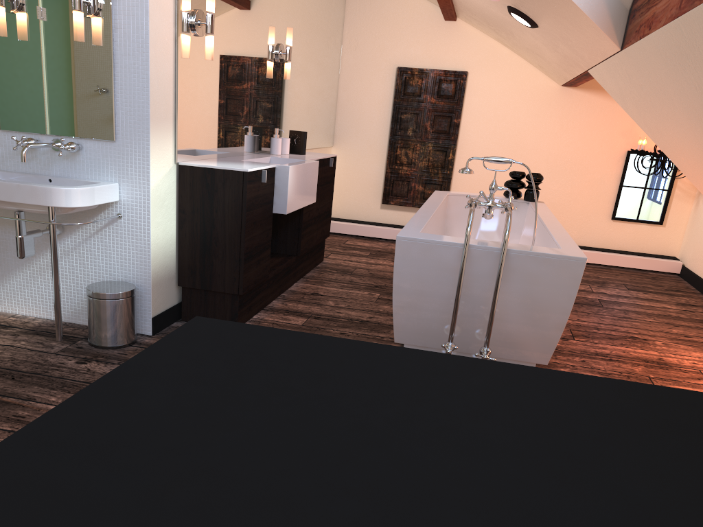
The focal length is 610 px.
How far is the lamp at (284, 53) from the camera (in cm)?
413.4
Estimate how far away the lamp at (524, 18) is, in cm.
380.3
